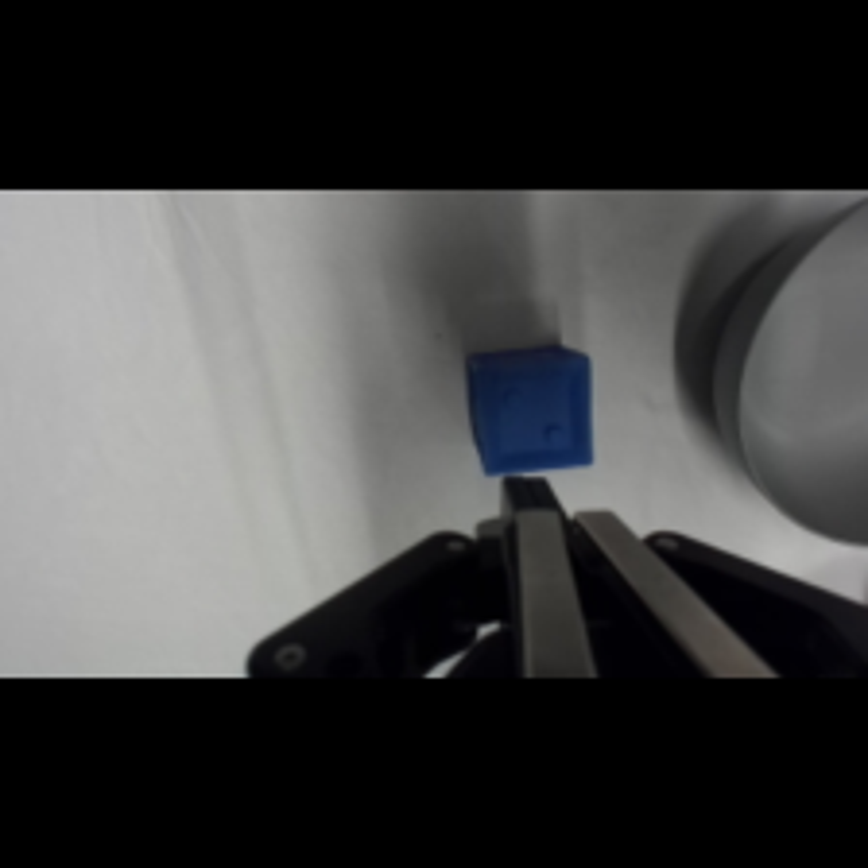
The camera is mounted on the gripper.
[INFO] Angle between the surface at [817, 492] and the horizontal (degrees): 60
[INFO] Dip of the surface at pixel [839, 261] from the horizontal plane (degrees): 4
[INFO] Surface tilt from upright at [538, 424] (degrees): 88
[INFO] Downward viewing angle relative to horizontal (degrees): 75
